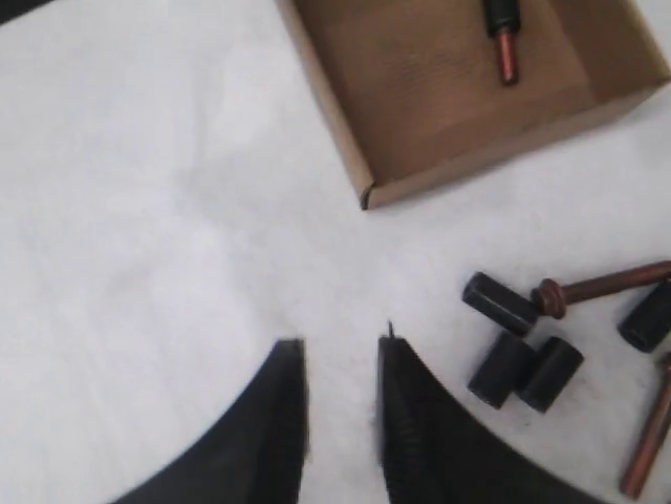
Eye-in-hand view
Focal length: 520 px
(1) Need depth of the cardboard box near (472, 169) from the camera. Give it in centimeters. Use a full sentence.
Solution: The camera is separated from the cardboard box near (472, 169) by 30.3 cm.
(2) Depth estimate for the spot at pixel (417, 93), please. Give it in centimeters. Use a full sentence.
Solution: Measured from the camera, the spot at pixel (417, 93) is 32.4 cm away.
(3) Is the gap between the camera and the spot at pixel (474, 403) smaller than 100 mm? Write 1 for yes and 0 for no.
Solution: 0
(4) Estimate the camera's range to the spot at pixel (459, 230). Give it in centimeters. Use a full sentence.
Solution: The distance between the lens and the spot at pixel (459, 230) is 30.2 cm.
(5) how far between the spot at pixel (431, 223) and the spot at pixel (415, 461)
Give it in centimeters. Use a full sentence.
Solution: The spot at pixel (431, 223) and the spot at pixel (415, 461) sit about 23.6 cm from each other.
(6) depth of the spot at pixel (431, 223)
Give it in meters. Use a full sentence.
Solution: The spot at pixel (431, 223) lies at roughly 0.303 m from the camera.
